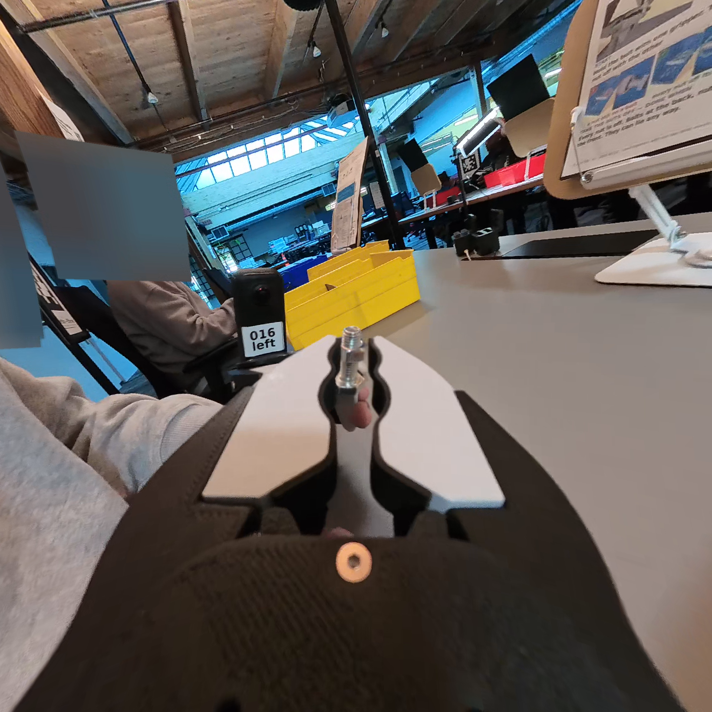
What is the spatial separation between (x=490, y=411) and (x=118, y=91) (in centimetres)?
580.2

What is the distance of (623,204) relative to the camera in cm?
158.5

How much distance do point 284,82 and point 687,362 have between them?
6712mm

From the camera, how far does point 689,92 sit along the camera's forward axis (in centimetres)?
27.8

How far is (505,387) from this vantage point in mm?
302

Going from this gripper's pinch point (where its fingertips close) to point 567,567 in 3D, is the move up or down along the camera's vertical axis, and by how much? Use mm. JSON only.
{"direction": "down", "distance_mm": 45}

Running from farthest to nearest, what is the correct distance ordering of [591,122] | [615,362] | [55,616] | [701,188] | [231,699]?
[701,188], [591,122], [615,362], [55,616], [231,699]

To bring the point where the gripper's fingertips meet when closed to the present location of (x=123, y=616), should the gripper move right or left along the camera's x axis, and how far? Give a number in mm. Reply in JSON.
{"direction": "left", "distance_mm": 36}

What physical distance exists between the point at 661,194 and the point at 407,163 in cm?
187.5

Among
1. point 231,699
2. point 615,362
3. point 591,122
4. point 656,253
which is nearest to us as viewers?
point 231,699

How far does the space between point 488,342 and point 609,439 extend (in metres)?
0.192

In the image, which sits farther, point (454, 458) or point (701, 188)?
point (701, 188)

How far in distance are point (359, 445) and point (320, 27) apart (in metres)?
6.120

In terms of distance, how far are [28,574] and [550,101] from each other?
7.770 ft

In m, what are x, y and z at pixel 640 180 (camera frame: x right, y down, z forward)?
(0.307, -0.189, 0.322)

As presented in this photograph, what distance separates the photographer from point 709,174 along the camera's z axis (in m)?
1.470

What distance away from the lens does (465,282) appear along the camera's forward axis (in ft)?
2.053

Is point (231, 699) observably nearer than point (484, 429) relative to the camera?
Yes

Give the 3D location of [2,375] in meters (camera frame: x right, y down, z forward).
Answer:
(-0.317, 0.017, 0.268)

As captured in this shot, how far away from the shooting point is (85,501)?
261mm

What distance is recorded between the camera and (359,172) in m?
1.285

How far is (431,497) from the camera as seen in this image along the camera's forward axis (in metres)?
0.065

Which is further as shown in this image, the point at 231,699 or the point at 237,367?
the point at 237,367

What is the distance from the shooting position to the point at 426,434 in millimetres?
81

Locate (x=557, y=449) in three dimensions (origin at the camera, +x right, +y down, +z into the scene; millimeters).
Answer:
(149, 69, 222)

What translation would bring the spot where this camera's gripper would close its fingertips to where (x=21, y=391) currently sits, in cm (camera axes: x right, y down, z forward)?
(-32.7, 4.2, 14.7)

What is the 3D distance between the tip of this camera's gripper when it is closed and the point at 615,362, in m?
0.274
